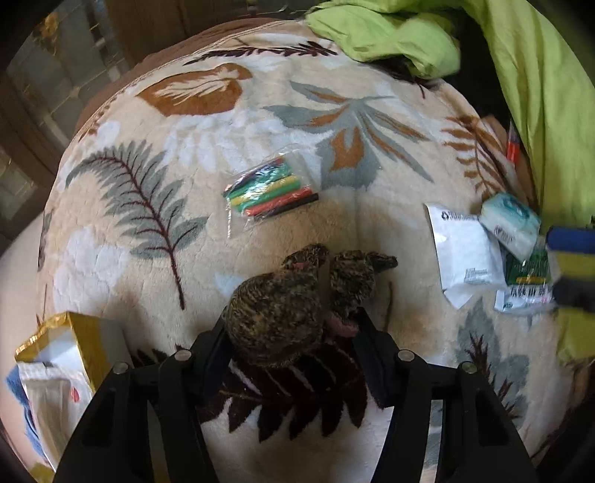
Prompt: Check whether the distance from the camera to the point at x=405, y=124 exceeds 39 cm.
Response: No

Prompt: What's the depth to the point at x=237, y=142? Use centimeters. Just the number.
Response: 15.9

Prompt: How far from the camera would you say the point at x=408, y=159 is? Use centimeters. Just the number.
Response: 16.4

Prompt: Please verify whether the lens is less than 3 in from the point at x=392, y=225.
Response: No

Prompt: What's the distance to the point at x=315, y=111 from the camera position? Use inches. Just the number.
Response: 7.1

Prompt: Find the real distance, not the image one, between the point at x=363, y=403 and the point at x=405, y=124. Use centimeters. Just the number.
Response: 23.4

